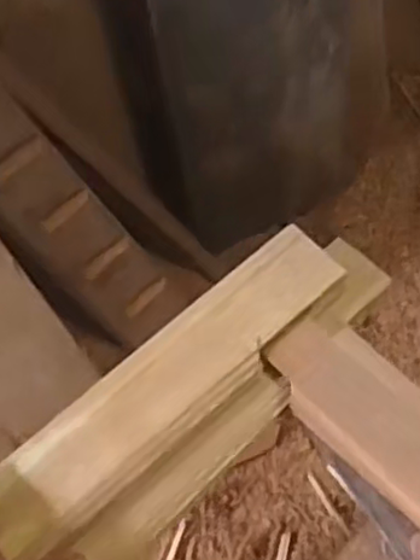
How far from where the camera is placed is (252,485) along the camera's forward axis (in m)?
1.107

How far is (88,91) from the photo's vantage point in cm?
113.3

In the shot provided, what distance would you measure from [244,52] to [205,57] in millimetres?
54

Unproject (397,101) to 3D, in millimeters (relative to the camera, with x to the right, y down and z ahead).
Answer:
(340, -320, 1412)

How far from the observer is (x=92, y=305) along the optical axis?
1007 mm

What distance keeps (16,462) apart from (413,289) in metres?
0.839

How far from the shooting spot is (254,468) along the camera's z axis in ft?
3.638

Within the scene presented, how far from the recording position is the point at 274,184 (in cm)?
125.3

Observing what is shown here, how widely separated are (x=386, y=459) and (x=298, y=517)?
591mm

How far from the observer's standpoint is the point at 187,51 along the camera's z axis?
108.5cm

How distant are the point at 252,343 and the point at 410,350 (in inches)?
27.38

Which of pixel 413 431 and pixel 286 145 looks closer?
pixel 413 431

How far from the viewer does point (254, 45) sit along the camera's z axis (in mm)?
1104

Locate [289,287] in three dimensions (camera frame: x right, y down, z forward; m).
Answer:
(0.061, 0.006, 0.602)

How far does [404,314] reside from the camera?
1.245m

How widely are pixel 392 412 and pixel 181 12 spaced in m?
0.678

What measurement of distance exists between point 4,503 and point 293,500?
0.625 m

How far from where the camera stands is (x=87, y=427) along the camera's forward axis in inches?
22.88

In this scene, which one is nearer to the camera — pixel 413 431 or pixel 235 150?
pixel 413 431

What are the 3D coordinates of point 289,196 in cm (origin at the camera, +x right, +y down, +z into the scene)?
(12.9, -13.3, 126.7)
